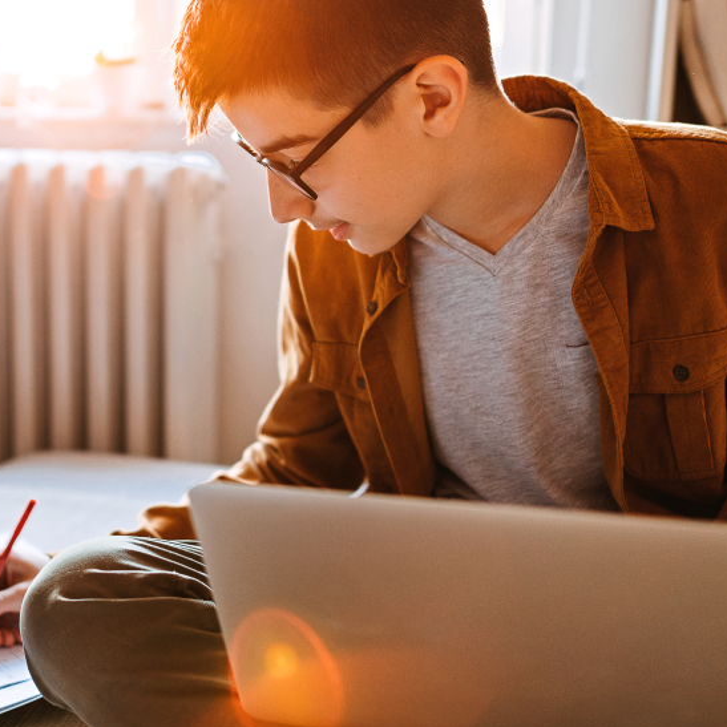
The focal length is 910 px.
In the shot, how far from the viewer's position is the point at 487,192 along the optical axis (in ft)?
3.07

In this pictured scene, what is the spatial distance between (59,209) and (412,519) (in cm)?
130

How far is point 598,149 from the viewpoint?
91cm

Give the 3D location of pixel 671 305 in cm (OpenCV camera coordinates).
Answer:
(30, -6, 90)

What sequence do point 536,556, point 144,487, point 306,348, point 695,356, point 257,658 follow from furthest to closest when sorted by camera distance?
point 144,487 > point 306,348 > point 695,356 > point 257,658 > point 536,556

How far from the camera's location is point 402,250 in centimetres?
99

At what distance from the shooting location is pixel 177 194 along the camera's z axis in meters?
1.62

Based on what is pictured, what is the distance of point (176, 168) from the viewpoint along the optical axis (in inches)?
64.0

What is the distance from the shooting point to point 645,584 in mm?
486

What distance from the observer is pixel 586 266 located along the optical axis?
0.88 meters

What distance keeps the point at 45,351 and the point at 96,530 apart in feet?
1.90

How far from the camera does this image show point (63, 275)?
1.63 m

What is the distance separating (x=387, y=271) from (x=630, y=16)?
35.0 inches

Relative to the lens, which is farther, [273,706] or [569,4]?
[569,4]

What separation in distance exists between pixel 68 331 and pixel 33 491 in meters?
0.34

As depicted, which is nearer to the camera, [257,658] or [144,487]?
[257,658]

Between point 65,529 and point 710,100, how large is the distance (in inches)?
44.7

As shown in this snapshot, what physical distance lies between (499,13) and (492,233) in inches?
38.9

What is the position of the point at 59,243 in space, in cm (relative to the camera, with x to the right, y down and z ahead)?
(-55, -22, 162)

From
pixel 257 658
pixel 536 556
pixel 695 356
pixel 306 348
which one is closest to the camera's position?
pixel 536 556

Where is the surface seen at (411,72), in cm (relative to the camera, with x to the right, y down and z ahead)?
(4, -26, 82)

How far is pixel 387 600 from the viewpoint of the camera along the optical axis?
1.73ft

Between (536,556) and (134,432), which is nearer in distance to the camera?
(536,556)
